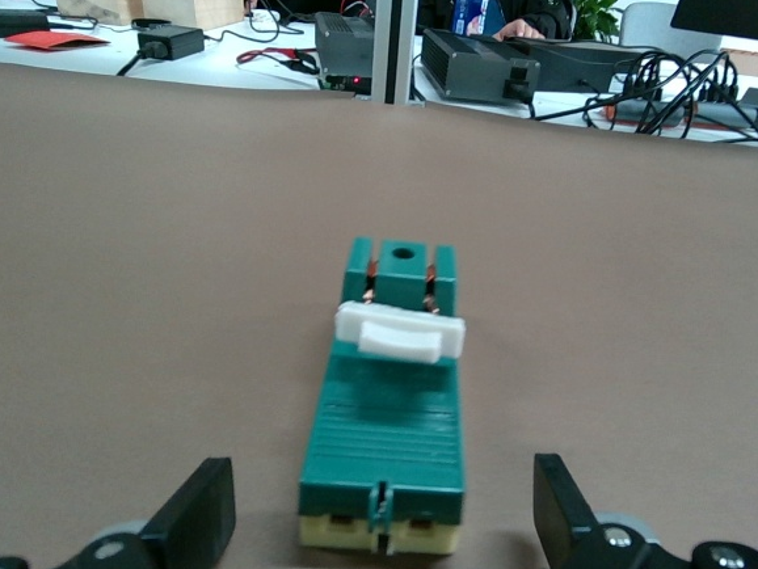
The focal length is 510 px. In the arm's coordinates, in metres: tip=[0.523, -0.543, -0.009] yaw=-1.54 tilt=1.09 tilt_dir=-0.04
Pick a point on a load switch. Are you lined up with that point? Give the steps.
Load switch: pixel (387, 433)
Going straight down, the gripper lands at: (386, 466)
Error right in the image: about -0.001 m
Error up in the image: about -0.011 m (measured parallel to the ground, though from here the point appears above the landing spot)
Image right, in the arm's axes = (cos(yaw), sin(yaw)) = (cos(-1.54), sin(-1.54)) = (0.031, -1.000)
Image up, in the arm's axes = (-sin(yaw), cos(yaw)) = (1.000, 0.031)
Move = error right * image right + error up * image up = -0.001 * (0.031, -1.000) + (-0.011) * (1.000, 0.031) = (-0.011, 0.001) m
Goal = tip + move = (0.523, -0.543) + (-0.011, 0.001) = (0.512, -0.542) m
Distance to move = sqrt((-0.011)^2 + 0.001^2) = 0.011 m
Lined up (within 0.02 m)? 0.011 < 0.02, so yes
